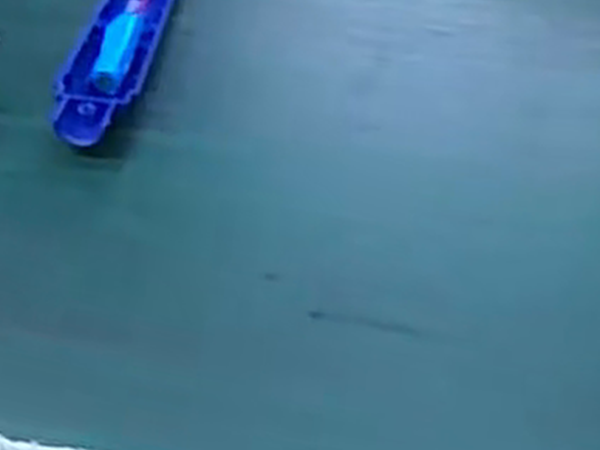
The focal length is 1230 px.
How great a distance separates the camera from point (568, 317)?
51.0 cm

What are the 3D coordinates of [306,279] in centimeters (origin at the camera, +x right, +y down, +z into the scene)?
(0.2, 2.2, 51.6)

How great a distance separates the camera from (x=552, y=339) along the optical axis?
50.3 cm

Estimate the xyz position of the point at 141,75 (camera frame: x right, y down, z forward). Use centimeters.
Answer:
(-7.7, -7.3, 59.1)

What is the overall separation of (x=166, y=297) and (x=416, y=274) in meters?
0.104

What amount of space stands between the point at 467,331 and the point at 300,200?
0.094 m

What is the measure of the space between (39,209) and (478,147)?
0.203 metres

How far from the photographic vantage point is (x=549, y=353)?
0.498 m

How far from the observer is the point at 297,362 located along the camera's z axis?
490mm

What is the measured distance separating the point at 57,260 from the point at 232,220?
0.077 m

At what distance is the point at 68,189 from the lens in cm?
54.7

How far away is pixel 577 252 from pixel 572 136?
77 millimetres

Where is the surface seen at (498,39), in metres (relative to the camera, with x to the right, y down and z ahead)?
(0.102, -0.097, 0.650)

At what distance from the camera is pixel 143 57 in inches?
23.41

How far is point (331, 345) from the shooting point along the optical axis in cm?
49.6

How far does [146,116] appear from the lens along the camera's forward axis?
0.580 m

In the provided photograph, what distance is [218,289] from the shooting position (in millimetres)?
510

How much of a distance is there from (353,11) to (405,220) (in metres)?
0.174
